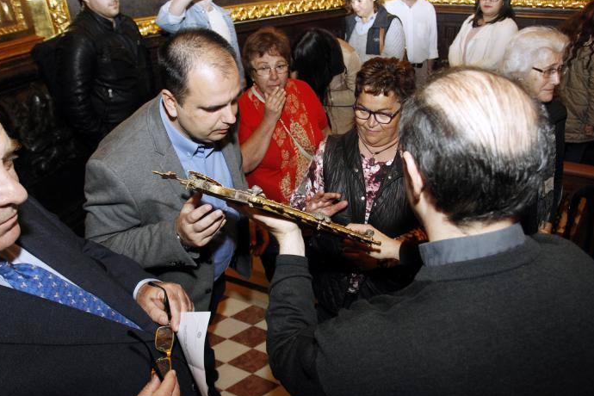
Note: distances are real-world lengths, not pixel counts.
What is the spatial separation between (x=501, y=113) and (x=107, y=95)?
12.2 ft

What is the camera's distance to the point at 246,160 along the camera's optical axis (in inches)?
116

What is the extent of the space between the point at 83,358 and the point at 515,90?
141cm

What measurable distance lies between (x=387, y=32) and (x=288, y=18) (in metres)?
2.55

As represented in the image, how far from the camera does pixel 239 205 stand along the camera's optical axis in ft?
5.33

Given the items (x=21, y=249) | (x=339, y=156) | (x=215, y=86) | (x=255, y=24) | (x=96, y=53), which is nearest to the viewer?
(x=21, y=249)

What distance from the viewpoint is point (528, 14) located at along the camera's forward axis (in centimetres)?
824

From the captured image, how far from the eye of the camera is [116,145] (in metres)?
1.97

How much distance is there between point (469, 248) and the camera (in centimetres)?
108

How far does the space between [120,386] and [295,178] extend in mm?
1940

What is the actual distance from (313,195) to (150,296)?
1.00m

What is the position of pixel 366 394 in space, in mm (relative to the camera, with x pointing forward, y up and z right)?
(1017, -460, 163)

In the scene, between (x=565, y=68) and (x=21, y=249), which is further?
(x=565, y=68)

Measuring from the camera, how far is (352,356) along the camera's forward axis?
103cm

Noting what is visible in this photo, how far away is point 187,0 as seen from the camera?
4.48 m

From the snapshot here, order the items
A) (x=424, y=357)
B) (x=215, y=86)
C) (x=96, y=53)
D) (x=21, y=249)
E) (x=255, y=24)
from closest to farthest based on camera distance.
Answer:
(x=424, y=357) < (x=21, y=249) < (x=215, y=86) < (x=96, y=53) < (x=255, y=24)

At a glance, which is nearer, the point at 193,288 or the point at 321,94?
the point at 193,288

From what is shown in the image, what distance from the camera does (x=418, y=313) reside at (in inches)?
39.7

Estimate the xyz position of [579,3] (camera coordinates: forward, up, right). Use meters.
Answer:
(7.78, 3.55, 5.15)

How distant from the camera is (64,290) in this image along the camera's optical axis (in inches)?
57.7

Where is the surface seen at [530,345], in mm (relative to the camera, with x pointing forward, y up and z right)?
(961, -329, 521)

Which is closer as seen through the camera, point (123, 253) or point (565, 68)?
point (123, 253)

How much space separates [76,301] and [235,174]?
1.15 metres
